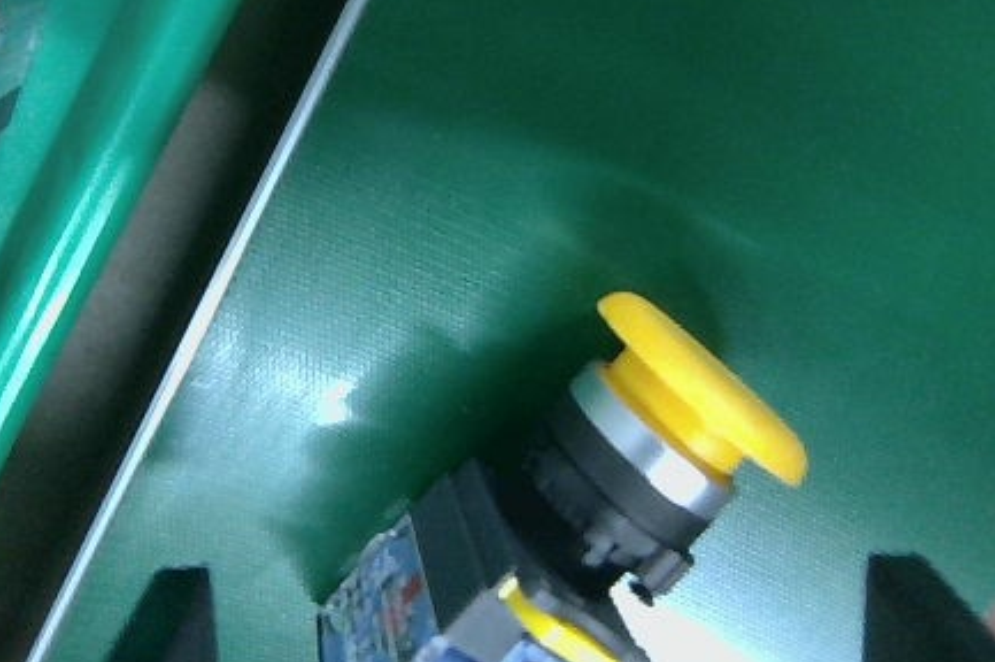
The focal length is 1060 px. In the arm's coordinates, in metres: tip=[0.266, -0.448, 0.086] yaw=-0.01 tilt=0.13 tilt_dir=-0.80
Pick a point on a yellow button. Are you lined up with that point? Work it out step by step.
Yellow button: pixel (642, 534)
Going straight down, the gripper lands at: (533, 592)
Gap right in the image ~ 0.016 m
Gap up in the image ~ 0.009 m
Image right, in the arm's axes = (cos(yaw), sin(yaw)) = (cos(-0.01), sin(-0.01)) = (1.000, -0.010)
Image up, in the arm's axes = (-sin(yaw), cos(yaw)) = (0.010, 1.000)
Move = gap right * image right + gap up * image up = 0.016 * (1.000, -0.010) + 0.009 * (0.010, 1.000) = (0.016, 0.009) m
New position = tip + move = (0.266, -0.448) + (0.016, 0.009) = (0.282, -0.439) m
Length of the move = sqrt(0.016**2 + 0.009**2) = 0.018 m
Lined up (within 0.02 m)? 0.018 < 0.02, so yes
